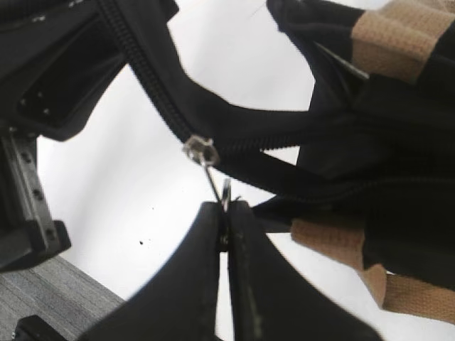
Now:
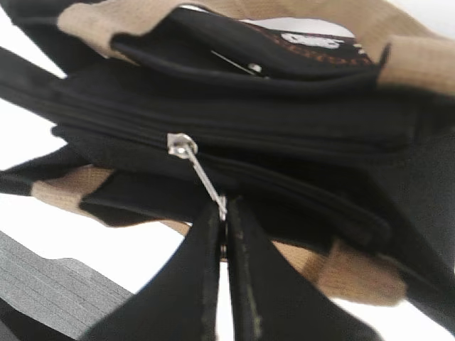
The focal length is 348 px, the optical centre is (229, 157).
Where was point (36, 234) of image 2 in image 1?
[143, 274]
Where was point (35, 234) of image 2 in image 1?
[142, 273]
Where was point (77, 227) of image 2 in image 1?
hidden
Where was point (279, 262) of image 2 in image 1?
on the gripper
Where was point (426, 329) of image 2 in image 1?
out of view
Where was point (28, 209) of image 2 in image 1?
[136, 246]
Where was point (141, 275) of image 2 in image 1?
hidden
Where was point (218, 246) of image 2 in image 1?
on the gripper
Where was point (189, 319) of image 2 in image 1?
on the gripper
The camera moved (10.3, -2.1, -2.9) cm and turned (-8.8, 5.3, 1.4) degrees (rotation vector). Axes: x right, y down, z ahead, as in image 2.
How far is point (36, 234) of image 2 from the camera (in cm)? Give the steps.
Match in image 1: (143, 274)
Lens distortion: small
With the camera's turn undone = (143, 274) rotated by (8.8, -5.3, -1.4) degrees = (114, 222)
Disparity in x = 114 - 36 = 78 px
Pixels from centre = 114 - 229 = -115 px
Depth = (focal length * move right - pixels from centre * move ahead) / disparity = (348 * 10.3 - (-115) * (-2.9)) / 78 = (3584.4 - 333.5) / 78 = 3250.9 / 78 = 41.7 cm
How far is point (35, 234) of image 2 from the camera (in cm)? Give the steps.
Match in image 1: (142, 273)
Lens distortion: small
With the camera's turn undone = (142, 273) rotated by (8.8, -5.3, -1.4) degrees = (113, 221)
Disparity in x = 113 - 35 = 78 px
Pixels from centre = 113 - 229 = -116 px
Depth = (focal length * move right - pixels from centre * move ahead) / disparity = (348 * 10.3 - (-116) * (-2.9)) / 78 = (3584.4 - 336.4) / 78 = 3248 / 78 = 41.6 cm
